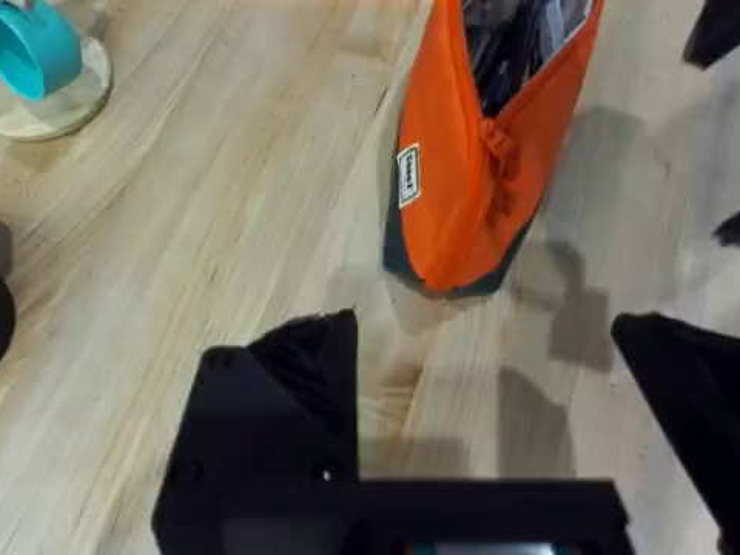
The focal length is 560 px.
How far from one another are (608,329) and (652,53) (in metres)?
0.232

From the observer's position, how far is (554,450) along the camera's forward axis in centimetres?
33.2

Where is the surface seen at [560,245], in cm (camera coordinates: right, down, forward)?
(12.8, -2.1, 37.9)

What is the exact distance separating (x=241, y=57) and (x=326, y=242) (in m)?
0.164

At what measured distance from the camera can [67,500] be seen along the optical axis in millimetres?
310

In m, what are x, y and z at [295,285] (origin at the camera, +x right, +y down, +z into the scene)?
(-0.048, 0.006, 0.360)

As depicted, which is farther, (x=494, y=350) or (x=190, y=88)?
(x=190, y=88)

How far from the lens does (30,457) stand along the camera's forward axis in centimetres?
31.7

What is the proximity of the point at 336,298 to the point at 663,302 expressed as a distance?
0.212m

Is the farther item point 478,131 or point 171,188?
point 171,188

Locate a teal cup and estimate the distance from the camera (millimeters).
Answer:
(25, 56), 347 millimeters

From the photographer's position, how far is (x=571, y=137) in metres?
0.410

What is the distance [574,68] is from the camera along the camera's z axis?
0.327 m

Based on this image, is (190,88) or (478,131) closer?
(478,131)

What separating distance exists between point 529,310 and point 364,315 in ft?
0.348

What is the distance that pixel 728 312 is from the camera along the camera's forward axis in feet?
1.209

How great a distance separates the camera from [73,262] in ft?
1.176

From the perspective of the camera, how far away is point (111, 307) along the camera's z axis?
349 millimetres
